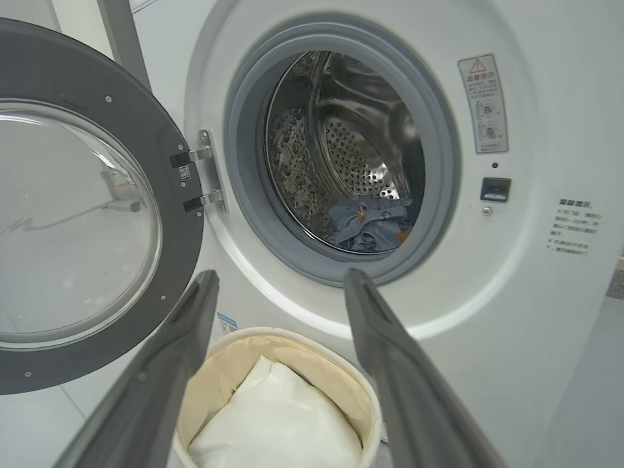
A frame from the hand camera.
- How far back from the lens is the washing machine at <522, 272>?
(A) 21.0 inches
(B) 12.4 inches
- (B) 12.4 inches
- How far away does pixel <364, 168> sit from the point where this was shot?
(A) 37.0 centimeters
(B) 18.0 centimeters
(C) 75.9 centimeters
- (C) 75.9 centimeters
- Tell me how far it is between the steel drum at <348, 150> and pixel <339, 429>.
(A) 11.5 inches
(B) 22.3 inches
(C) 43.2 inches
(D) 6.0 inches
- (B) 22.3 inches
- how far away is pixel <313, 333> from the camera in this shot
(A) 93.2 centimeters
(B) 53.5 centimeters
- (B) 53.5 centimeters
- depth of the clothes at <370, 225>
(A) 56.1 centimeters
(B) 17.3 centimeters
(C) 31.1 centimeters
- (A) 56.1 centimeters
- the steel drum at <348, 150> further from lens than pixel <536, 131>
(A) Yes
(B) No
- (A) Yes
